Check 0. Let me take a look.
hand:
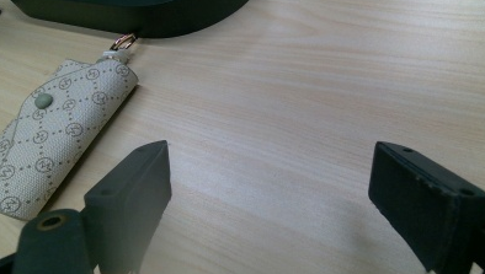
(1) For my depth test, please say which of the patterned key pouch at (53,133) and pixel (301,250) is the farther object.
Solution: patterned key pouch at (53,133)
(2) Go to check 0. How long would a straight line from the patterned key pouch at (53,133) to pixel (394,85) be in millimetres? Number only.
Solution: 200
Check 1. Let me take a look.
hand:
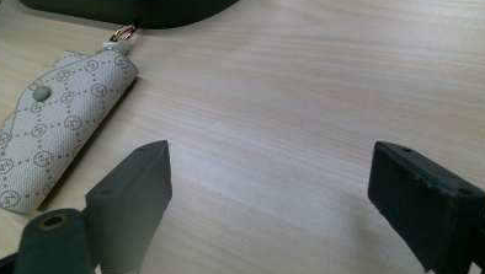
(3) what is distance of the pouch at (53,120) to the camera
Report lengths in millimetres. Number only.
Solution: 154
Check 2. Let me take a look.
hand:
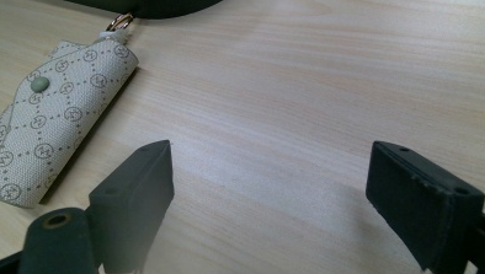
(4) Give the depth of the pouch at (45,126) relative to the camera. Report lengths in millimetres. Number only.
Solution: 148
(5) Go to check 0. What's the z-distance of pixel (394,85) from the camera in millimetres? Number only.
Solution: 153
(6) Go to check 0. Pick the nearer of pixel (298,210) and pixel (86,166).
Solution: pixel (298,210)
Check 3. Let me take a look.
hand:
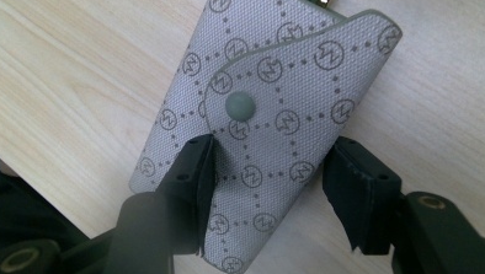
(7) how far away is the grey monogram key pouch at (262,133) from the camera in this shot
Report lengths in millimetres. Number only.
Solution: 77
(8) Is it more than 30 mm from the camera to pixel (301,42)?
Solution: yes
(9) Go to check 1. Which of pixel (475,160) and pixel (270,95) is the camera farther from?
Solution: pixel (270,95)
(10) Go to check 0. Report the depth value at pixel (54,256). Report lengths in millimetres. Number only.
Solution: 51
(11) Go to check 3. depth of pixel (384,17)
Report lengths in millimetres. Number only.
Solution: 65
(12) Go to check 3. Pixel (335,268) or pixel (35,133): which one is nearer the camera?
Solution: pixel (335,268)
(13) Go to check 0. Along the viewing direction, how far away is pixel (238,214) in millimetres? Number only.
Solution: 135
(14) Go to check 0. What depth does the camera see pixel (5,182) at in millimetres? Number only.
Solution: 145
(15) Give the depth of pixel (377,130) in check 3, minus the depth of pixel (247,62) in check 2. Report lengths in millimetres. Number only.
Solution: -68
